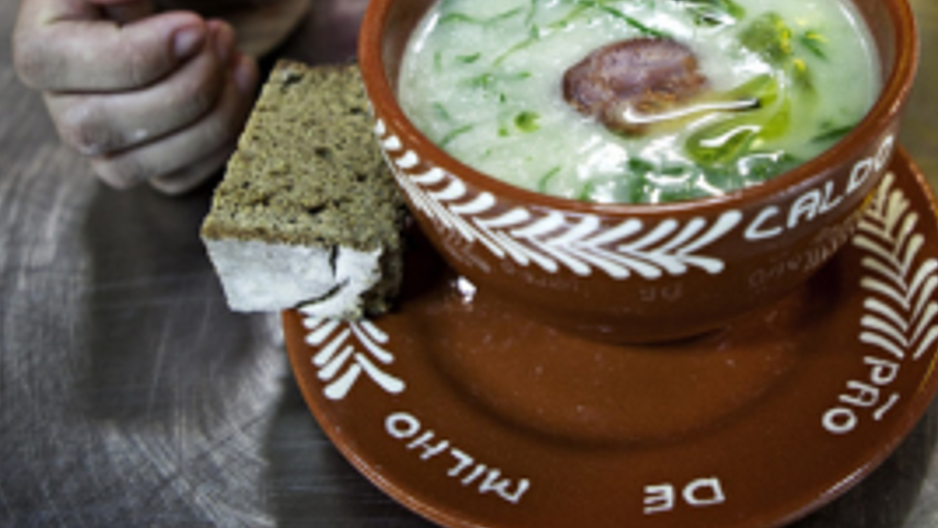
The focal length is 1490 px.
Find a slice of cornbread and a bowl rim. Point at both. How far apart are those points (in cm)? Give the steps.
Slice of cornbread: at (309, 204), depth: about 37.9 cm
Bowl rim: at (638, 211), depth: about 31.6 cm
Difference in the image plane: about 8.3 cm
Depth difference = 37.9 - 31.6 = 6.3 cm
Distance = sqrt(difference in the image plane^2 + depth difference^2) = sqrt(8.3^2 + 6.3^2) = 10.4 cm
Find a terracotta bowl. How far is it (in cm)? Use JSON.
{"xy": [603, 236], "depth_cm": 31.8}
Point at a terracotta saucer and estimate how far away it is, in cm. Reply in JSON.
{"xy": [642, 407], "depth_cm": 36.3}
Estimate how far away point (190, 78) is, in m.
0.44
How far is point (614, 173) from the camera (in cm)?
35.3
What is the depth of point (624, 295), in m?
0.33
